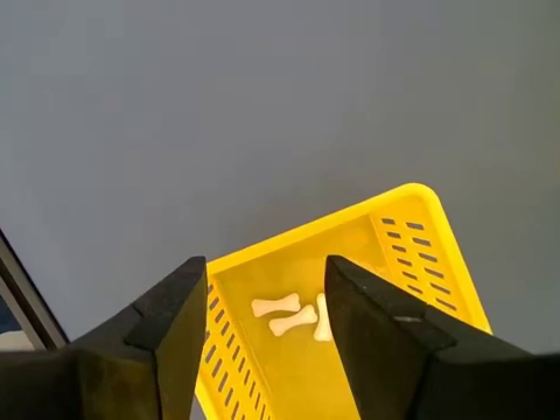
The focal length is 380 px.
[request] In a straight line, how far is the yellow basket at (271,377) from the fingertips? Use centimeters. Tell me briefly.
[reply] 12.6 cm away.
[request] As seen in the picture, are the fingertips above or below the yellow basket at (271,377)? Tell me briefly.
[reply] The fingertips appear above the yellow basket at (271,377) in the picture.
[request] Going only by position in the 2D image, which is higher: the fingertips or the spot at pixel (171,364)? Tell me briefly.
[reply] In the 2D image, the fingertips appear higher than the spot at pixel (171,364).
